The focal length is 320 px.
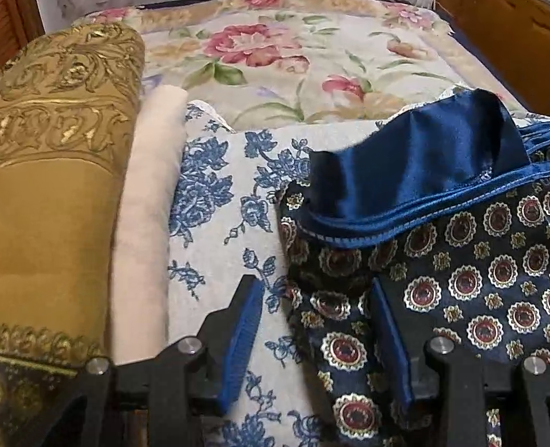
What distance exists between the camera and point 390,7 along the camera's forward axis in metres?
0.973

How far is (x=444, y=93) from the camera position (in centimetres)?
66.5

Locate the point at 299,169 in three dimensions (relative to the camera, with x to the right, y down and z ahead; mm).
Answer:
(13, -29, 172)

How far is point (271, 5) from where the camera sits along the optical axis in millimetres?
923

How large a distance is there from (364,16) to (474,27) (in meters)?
0.974

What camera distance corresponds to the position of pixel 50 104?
11.6cm

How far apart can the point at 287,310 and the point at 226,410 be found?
0.216ft

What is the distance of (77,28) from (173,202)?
13.7 centimetres

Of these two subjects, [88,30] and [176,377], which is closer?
[176,377]

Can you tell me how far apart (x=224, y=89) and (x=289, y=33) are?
1.148ft

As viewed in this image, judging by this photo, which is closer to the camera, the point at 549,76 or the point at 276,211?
the point at 276,211

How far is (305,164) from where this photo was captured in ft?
0.571

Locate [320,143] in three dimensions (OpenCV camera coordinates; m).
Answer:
(0.026, -0.047, 0.183)

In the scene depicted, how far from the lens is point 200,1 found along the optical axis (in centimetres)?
95.4

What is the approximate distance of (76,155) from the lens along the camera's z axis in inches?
4.13

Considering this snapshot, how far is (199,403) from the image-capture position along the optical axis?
0.068 metres

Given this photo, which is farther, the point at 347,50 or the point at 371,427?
the point at 347,50

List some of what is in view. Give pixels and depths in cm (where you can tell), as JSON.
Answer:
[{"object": "navy garment", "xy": [504, 273], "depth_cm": 11.6}, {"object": "cream cloth", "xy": [150, 220], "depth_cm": 12.9}, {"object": "rose-patterned bedspread", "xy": [296, 64], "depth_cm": 71.5}, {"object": "blue satin band", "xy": [415, 163]}, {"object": "folded ochre-gold fabric", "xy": [25, 194]}]
